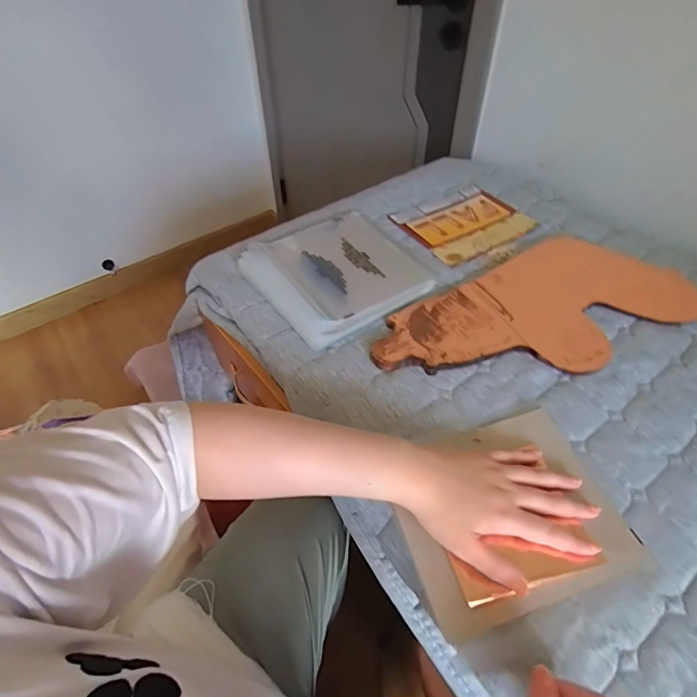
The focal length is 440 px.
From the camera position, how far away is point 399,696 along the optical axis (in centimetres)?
92.3

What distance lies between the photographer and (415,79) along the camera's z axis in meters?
1.092

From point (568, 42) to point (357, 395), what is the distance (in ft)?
2.717

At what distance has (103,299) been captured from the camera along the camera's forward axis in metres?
1.569

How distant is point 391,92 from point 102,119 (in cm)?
116.2

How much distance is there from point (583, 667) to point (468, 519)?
13.0cm

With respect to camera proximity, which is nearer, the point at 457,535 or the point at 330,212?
the point at 457,535

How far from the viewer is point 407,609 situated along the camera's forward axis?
1.674 feet

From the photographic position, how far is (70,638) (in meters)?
0.263

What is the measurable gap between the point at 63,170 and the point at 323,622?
5.107 feet

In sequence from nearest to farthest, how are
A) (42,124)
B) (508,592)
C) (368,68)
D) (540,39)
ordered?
(508,592), (540,39), (42,124), (368,68)

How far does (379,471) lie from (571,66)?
2.974ft

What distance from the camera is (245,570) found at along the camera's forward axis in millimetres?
555

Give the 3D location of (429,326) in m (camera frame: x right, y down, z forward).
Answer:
(0.103, -0.028, 0.556)

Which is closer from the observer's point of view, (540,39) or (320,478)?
(320,478)

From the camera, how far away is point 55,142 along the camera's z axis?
132.2 centimetres

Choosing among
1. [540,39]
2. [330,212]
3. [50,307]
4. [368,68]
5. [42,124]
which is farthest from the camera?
[368,68]

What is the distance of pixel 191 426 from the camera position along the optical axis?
0.379 metres

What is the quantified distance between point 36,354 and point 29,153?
63.1cm

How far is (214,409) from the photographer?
394 millimetres

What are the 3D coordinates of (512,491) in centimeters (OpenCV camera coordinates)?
(14.6, 12.7, 39.0)

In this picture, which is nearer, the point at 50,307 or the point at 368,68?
the point at 50,307

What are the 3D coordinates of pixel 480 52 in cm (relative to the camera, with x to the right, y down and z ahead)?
(27.8, -62.5, 92.5)
